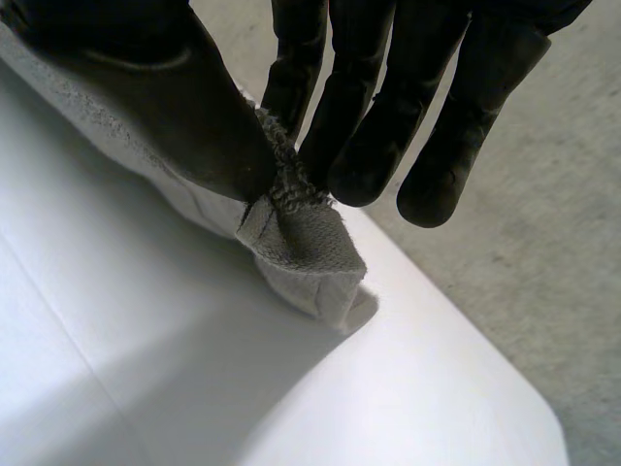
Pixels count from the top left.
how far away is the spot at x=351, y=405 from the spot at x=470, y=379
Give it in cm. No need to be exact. Approx. 25 centimetres
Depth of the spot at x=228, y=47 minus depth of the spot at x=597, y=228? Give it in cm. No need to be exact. Approx. 24 centimetres
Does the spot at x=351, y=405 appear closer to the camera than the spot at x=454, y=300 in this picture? Yes
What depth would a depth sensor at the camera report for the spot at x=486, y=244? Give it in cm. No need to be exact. Approx. 61 centimetres
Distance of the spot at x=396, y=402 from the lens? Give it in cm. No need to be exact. Approx. 36 centimetres
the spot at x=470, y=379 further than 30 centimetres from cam Yes
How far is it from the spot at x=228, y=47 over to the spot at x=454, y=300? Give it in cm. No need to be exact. Approx. 66 centimetres
